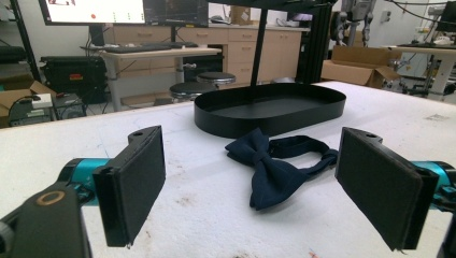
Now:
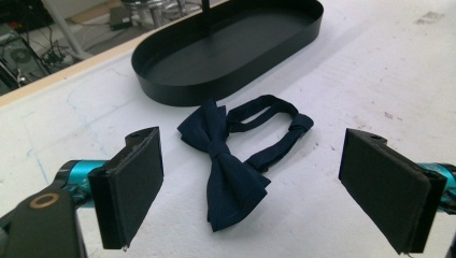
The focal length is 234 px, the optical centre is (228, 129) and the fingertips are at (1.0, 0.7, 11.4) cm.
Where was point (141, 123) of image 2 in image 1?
[193, 143]
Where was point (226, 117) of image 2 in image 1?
[269, 142]
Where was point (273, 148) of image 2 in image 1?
[308, 169]
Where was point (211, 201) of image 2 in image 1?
[256, 187]
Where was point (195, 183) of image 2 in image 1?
[238, 182]
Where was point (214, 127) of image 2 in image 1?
[259, 143]
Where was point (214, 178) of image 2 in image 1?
[259, 174]
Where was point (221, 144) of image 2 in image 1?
[265, 153]
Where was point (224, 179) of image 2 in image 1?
[268, 174]
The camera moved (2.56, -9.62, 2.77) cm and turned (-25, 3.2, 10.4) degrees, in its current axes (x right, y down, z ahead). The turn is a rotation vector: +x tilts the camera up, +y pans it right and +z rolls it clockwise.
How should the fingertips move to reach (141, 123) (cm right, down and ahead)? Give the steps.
Match in image 1: (193, 143)
Lens distortion: small
Corrected for the turn = (193, 143) rotated by (25, -3.2, -10.4) degrees = (170, 45)
Shift in y = 45 − 123 = -78 px
Pixels from centre = 45 − 129 = -84 px
Depth = (focal length × move down − pixels from centre × move ahead) ÷ shift = (234 × (-9.62) − (-84) × 2.77) ÷ (-78) = (-2251.08 − (-232.68)) ÷ (-78) = -2018.4 ÷ (-78) = 25.9 cm
Right of the camera = (x − centre x) × depth ÷ focal length = (141 − 228) × 25.9 ÷ 234 = -9.6 cm
Down from the camera = (y − centre y) × depth ÷ focal length = (123 − 129) × 25.9 ÷ 234 = -0.7 cm
Offset = (right, down, depth) − fingertips = (-9.6, -0.7, 25.9) − (1.0, 0.7, 11.4) = (-10.6, -1.4, 14.5) cm
Between the fingers? no
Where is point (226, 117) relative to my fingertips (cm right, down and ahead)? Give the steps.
Match in image 1: (269, 142)
Lens distortion: small
Corrected for the turn = (269, 142) rotated by (25, -3.2, -10.4) degrees = (250, 29)
Shift in y = 29 − 117 = -88 px
Pixels from centre = 29 − 129 = -100 px
Depth = (focal length × move down − pixels from centre × move ahead) ÷ shift = (234 × (-9.62) − (-100) × 2.77) ÷ (-88) = (-2251.08 − (-277)) ÷ (-88) = -1974.08 ÷ (-88) = 22.4 cm
Right of the camera = (x − centre x) × depth ÷ focal length = (226 − 228) × 22.4 ÷ 234 = -0.2 cm
Down from the camera = (y − centre y) × depth ÷ focal length = (117 − 129) × 22.4 ÷ 234 = -1.1 cm
Offset = (right, down, depth) − fingertips = (-0.2, -1.1, 22.4) − (1.0, 0.7, 11.4) = (-1.2, -1.8, 11.0) cm
Between the fingers? no
